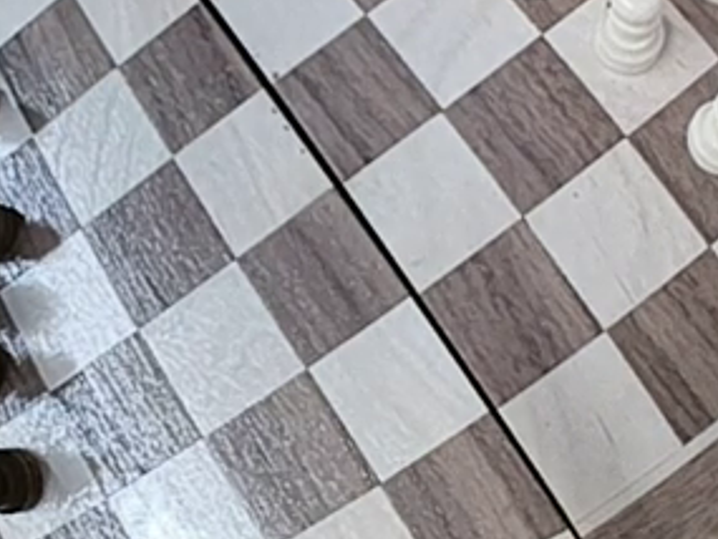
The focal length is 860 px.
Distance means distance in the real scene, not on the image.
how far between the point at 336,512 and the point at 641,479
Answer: about 6.6cm
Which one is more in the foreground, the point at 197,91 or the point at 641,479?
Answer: the point at 641,479
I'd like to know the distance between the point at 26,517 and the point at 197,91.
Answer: about 11.6cm
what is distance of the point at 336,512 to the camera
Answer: about 18.6cm
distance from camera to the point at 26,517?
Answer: about 20.0cm
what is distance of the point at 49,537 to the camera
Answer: about 19.8cm
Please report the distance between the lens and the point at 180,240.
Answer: about 20.1cm
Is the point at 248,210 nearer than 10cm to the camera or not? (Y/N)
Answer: N
